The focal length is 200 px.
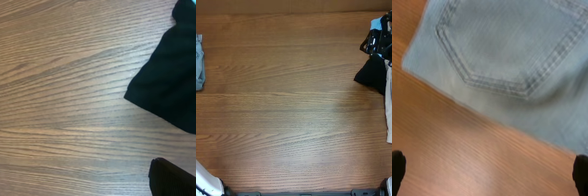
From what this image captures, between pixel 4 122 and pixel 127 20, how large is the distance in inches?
11.30

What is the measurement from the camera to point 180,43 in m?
0.28

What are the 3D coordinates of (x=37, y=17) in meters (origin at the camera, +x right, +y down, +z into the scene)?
(-0.104, -0.139, 0.336)

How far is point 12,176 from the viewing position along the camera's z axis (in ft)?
1.26

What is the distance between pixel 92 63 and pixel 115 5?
90 mm

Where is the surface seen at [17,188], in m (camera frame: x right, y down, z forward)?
(-0.158, 0.180, 0.385)

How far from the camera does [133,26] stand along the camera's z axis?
300mm

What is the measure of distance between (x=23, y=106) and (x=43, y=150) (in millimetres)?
88

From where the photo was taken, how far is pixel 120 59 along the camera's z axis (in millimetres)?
310

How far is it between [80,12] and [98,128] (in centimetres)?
18.6

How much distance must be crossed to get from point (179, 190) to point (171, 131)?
0.24 meters

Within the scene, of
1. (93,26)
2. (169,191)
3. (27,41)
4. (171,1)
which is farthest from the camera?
(27,41)

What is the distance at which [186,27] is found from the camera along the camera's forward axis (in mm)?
270

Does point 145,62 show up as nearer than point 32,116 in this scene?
Yes

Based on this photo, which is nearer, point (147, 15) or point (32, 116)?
point (147, 15)

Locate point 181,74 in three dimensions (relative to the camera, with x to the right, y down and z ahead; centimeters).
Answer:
(10.7, -3.0, 28.0)

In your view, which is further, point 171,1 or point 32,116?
point 32,116

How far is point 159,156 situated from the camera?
311 mm

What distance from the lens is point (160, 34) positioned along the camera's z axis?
11.53 inches

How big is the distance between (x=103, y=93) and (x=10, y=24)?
0.694ft

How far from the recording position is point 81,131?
338 millimetres

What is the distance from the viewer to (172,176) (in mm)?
80

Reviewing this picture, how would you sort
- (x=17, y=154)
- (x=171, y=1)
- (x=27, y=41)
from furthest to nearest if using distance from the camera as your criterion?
(x=17, y=154)
(x=27, y=41)
(x=171, y=1)
